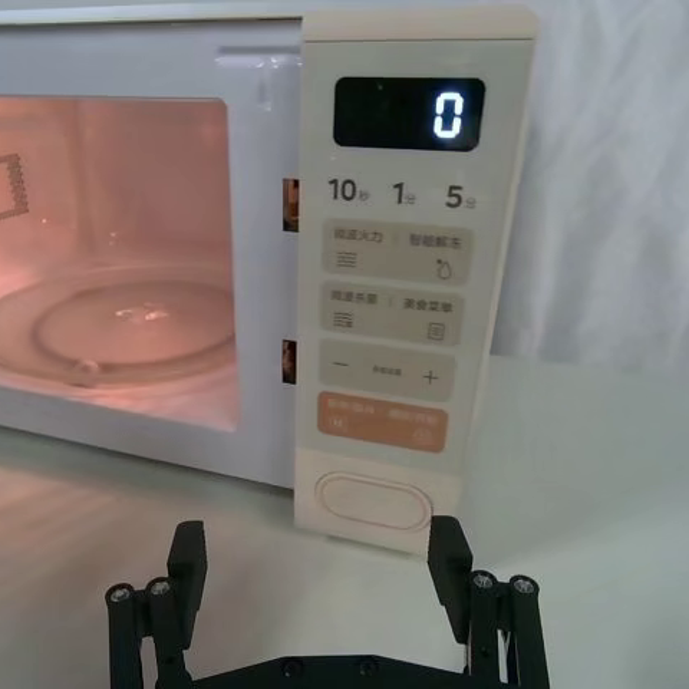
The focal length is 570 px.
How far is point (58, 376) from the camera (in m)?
0.373
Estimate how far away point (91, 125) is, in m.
0.562
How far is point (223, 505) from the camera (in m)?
0.331
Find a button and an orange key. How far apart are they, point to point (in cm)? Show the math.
Button: at (373, 500), depth ~ 27.6 cm
Orange key: at (385, 422), depth ~ 25.5 cm
Offset in the image plane ~ 4.1 cm
Depth offset = 27.6 - 25.5 = 2.1 cm
Distance = sqrt(offset in the image plane**2 + depth offset**2) = sqrt(4.1**2 + 2.1**2) = 4.6 cm
